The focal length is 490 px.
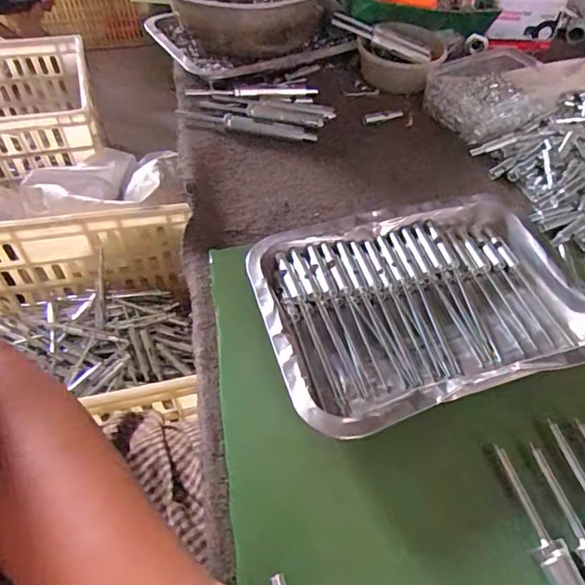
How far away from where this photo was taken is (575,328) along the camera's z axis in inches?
15.01

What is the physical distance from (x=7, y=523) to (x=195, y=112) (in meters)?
0.445

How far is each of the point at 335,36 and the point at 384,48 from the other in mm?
69

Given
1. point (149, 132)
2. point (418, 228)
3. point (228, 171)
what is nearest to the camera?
point (418, 228)

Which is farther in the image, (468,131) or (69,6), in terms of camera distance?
(69,6)

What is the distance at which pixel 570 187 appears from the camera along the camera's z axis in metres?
0.476

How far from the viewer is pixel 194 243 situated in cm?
44.2

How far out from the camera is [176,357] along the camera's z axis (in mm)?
920

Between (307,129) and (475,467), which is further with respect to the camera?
(307,129)

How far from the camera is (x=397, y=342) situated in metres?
0.385

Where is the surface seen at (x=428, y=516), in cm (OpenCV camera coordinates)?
(8.5, 13.8, 31.3)

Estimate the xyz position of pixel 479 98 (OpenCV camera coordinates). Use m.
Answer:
(0.230, -0.238, 0.572)

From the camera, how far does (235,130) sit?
0.548 meters

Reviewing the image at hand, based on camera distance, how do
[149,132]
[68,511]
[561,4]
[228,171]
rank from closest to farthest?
1. [68,511]
2. [228,171]
3. [561,4]
4. [149,132]

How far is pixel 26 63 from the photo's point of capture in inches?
47.51

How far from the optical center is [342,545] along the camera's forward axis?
1.017 feet

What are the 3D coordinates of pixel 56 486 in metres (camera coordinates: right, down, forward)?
(-0.114, 0.094, 0.261)

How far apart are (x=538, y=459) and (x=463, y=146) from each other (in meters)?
0.356

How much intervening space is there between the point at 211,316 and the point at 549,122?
453mm

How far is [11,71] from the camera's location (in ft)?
3.989

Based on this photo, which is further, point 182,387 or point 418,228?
point 182,387

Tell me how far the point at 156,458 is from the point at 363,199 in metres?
0.306

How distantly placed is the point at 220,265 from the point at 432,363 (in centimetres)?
19.4
